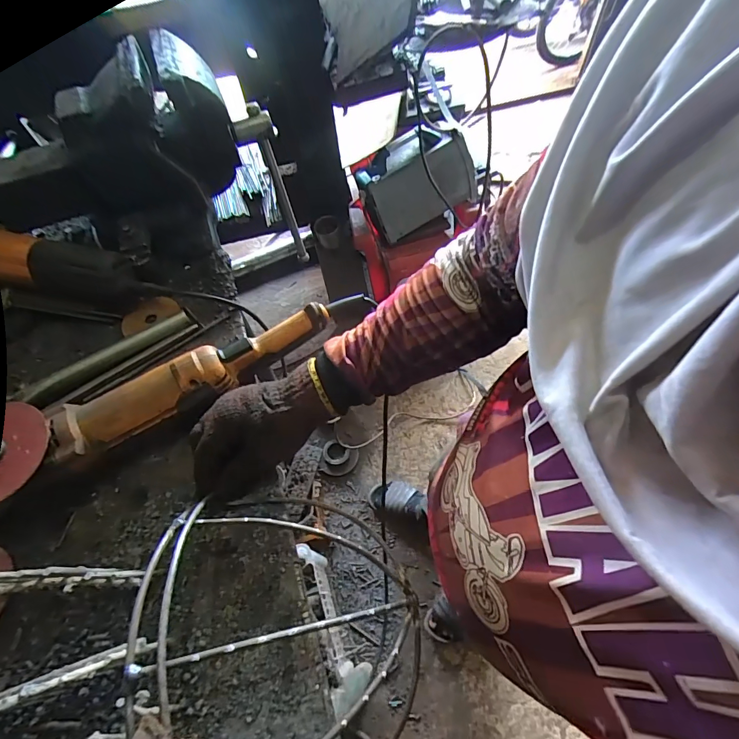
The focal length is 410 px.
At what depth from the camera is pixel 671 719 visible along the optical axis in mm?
183

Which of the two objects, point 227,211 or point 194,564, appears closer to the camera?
point 194,564

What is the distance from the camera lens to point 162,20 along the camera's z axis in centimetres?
97.0

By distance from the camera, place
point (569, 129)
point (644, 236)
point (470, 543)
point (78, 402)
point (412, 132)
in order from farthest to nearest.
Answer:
1. point (412, 132)
2. point (78, 402)
3. point (470, 543)
4. point (569, 129)
5. point (644, 236)

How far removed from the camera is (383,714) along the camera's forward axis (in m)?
1.009

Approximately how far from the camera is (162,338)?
20.50 inches

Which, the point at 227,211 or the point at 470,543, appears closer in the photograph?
the point at 470,543

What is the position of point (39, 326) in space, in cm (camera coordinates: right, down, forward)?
(-44.7, -5.8, 55.4)

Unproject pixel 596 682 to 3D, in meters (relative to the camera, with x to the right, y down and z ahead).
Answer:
(0.118, 0.163, 0.213)

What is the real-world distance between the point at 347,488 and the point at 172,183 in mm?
985

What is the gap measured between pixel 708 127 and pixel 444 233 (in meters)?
1.466

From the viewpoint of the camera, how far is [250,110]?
565 mm

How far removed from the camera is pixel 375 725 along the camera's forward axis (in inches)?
39.15

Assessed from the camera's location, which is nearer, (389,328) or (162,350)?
(389,328)

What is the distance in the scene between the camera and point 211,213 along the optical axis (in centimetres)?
62.8

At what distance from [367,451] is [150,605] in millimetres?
975

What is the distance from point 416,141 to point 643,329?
1.363 m

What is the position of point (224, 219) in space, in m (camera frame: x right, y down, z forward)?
(-0.491, -0.508, 1.384)

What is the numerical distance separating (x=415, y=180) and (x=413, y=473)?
3.167 feet

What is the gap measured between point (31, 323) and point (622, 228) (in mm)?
679

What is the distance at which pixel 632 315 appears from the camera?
0.184 m

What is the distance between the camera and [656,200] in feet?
0.592

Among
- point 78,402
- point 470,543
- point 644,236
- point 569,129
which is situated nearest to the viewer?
point 644,236
